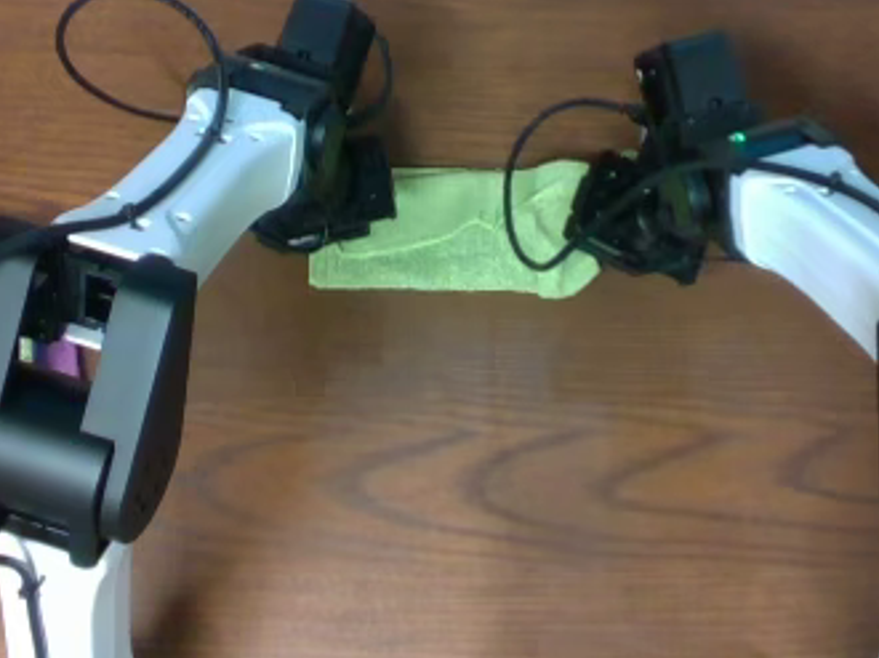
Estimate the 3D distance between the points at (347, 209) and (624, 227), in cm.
19.2
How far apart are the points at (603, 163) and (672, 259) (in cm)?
8.3
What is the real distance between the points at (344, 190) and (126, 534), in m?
0.353
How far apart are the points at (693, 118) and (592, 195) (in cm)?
11.9
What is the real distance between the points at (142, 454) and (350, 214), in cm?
36.8
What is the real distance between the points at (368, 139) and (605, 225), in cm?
17.9
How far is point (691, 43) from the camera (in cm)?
73.4
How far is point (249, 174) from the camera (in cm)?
62.1
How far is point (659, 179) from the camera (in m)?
0.795
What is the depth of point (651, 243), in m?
0.816
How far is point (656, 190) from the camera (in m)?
0.792
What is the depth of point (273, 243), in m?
0.863
